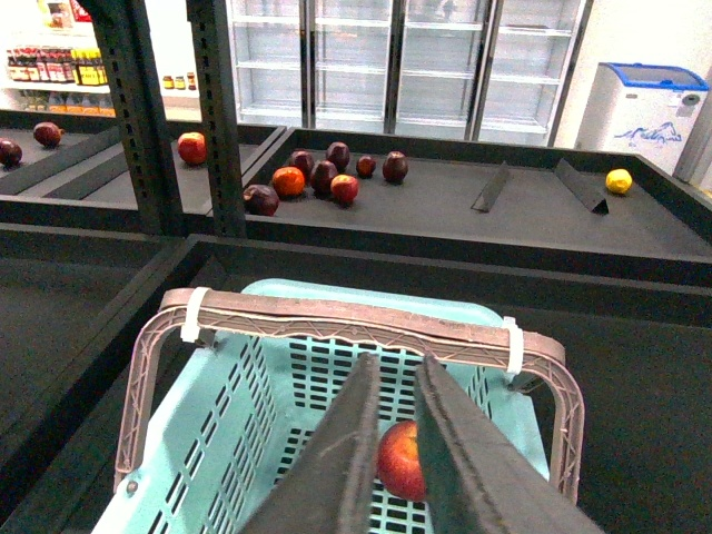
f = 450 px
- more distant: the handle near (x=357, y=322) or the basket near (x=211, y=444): The basket
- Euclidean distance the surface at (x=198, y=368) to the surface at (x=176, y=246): 53.2 cm
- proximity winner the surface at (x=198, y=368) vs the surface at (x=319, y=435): The surface at (x=319, y=435)
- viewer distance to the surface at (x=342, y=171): 140.5 cm
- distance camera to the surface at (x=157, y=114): 80.6 cm
